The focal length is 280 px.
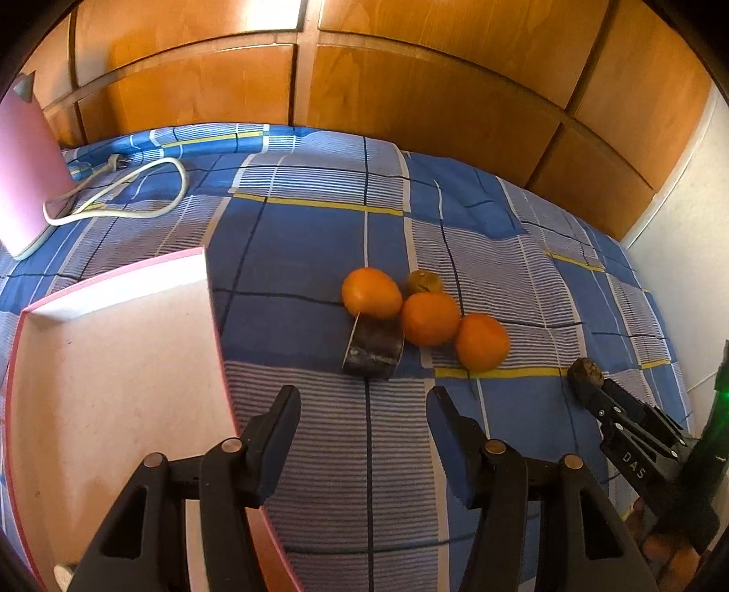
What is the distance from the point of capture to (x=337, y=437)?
0.467 ft

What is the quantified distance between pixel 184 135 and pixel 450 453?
44.2 cm

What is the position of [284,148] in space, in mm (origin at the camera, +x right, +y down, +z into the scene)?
(-100, -218, 305)

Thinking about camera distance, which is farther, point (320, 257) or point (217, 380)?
point (320, 257)

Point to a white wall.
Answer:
[684,237]

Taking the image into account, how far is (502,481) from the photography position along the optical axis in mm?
59

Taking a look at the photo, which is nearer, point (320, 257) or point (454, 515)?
point (454, 515)

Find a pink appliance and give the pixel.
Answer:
(23, 173)

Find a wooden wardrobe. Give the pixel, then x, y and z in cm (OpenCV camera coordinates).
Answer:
[410, 91], at (6.2, -28.9, 26.8)

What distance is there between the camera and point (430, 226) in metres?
0.258

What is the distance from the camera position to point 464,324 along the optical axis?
0.171 m

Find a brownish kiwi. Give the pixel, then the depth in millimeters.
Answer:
(424,283), 191 millimeters

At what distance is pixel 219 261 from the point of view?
0.623 ft

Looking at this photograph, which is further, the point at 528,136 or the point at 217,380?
the point at 528,136

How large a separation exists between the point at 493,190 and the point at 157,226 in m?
0.388

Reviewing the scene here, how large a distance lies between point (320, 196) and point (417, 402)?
20.2cm

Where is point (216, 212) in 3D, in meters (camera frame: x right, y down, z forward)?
(-0.130, -0.094, 0.213)

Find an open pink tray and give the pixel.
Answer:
(114, 364)

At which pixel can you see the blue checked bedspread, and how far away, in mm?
[456,237], 257 mm

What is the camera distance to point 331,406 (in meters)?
0.151

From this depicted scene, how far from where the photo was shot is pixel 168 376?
134mm

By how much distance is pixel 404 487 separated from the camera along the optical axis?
0.132m

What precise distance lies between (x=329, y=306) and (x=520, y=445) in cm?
16.5
